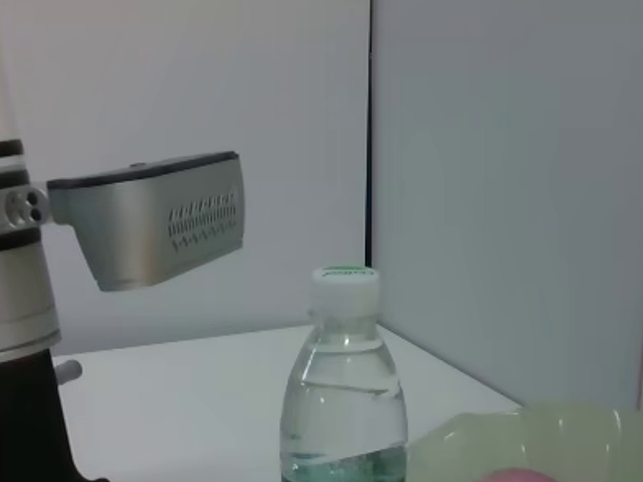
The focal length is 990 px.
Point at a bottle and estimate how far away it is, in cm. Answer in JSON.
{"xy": [342, 428], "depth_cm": 44.5}
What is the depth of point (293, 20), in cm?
89.8
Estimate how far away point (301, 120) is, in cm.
93.2
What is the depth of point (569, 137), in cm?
69.4
